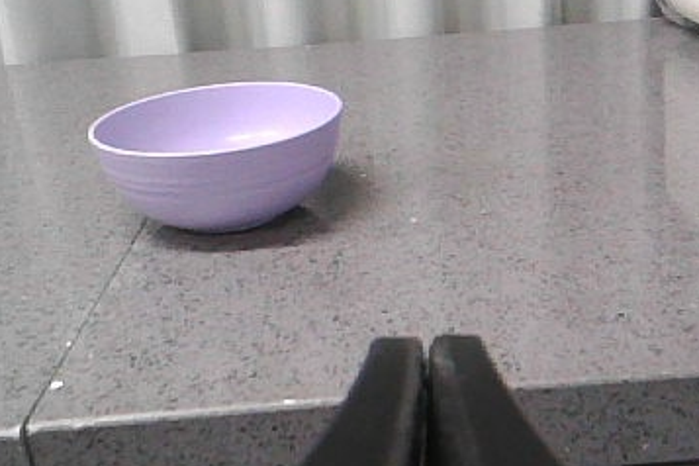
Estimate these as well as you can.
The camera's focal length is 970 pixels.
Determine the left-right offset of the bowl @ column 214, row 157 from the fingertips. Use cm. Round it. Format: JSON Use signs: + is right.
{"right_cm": -10}
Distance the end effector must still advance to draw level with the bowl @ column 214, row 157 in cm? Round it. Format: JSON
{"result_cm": 34}
